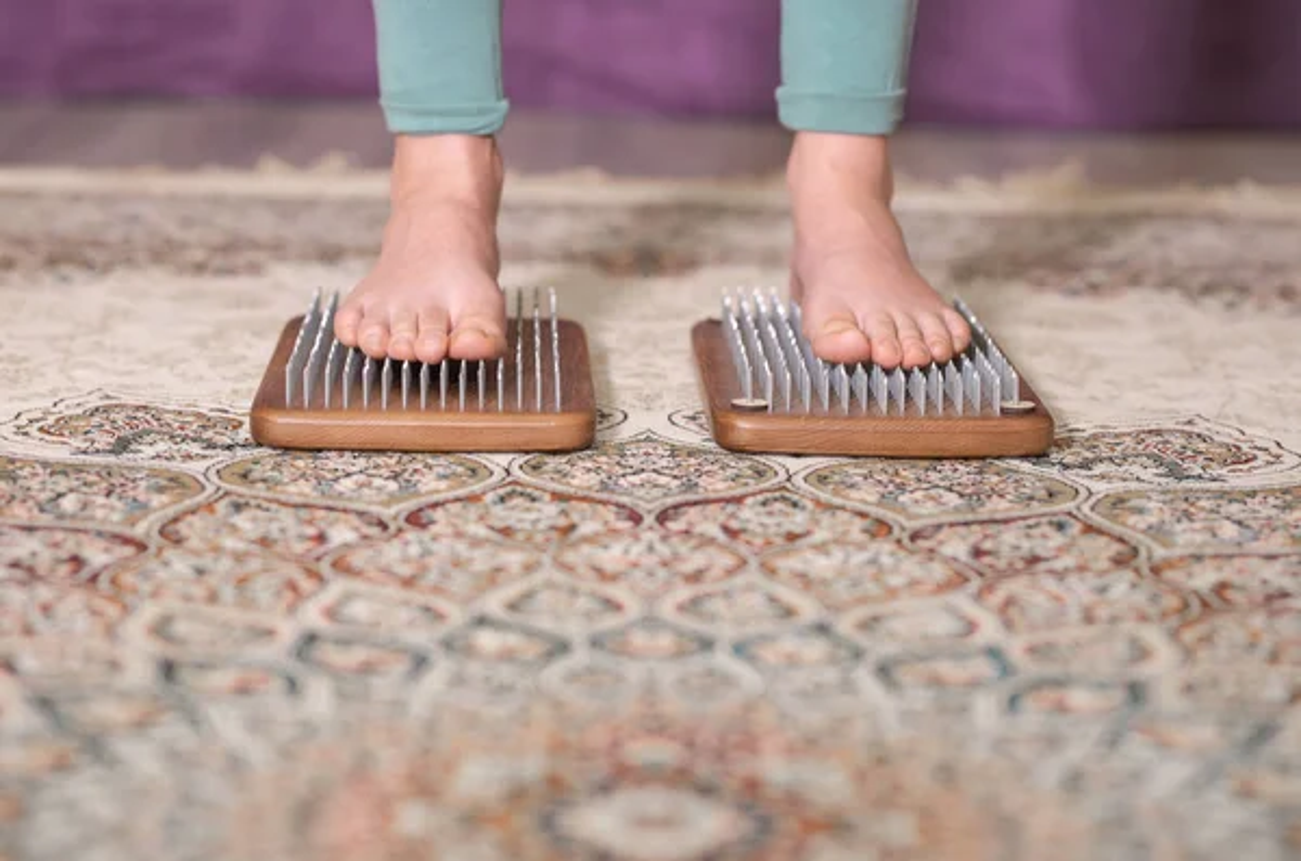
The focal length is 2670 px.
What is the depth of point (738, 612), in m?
1.32
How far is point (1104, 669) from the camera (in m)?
1.27
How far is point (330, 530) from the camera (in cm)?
140.3
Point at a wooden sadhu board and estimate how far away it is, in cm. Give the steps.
Pixel: (857, 395)
Edges: (697, 365), (1052, 426)
Size in pixels = sqrt((1052 - 697)^2 + (426 - 365)^2) = 360 px
Real size ≈ 21.0 cm
Depth = focal length * real size / size in pixels = 2670 * 21.0 / 360 = 155.8 cm
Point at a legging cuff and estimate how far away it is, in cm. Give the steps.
Pixel: (840, 111)
Edges: (777, 109), (903, 113)
Size in pixels = sqrt((903 - 777)^2 + (113 - 109)^2) = 126 px
Real size ≈ 8.1 cm
Depth = focal length * real size / size in pixels = 2670 * 8.1 / 126 = 171.6 cm
